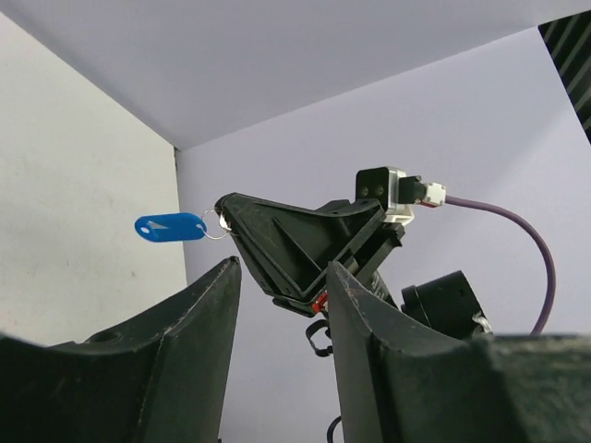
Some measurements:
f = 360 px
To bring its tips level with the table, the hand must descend 42 cm.
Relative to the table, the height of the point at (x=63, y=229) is 0 cm.
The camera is 46 cm above the table.
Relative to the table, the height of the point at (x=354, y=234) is 44 cm.
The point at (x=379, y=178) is 47 cm above the table.
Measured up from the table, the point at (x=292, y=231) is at 40 cm.
